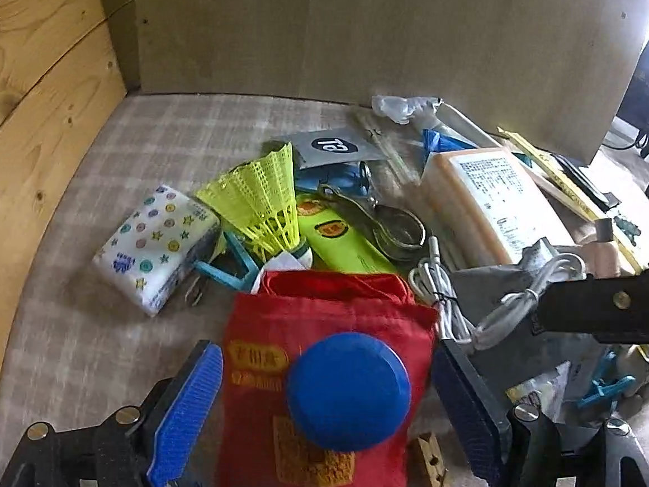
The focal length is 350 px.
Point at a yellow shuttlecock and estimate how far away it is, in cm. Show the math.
Pixel: (256, 197)
Opposite edges: (242, 165), (282, 250)
Span in pixels = √((282 - 242)² + (250 - 165)²) = 94 px
True span ≈ 5.5 cm
Distance = focal length · true span / span in pixels = 350 · 5.5 / 94 = 20.5 cm
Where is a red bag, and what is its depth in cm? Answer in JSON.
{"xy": [297, 310], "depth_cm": 16.3}
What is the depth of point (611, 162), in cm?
37.2
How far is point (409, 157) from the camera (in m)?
0.287
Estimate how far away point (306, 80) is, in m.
0.309
